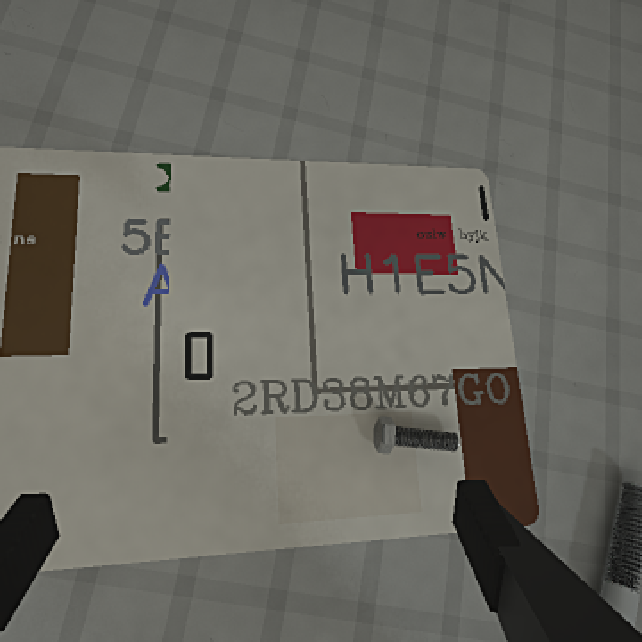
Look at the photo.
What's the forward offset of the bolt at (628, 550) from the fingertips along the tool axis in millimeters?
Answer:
Looks like 89 mm.
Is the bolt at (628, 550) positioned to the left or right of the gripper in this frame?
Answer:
Looks like right.
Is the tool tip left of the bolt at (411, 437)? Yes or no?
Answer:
yes
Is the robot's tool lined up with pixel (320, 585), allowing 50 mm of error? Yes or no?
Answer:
no
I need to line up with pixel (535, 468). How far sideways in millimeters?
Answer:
Roughly 138 mm to the right for pixel (535, 468).
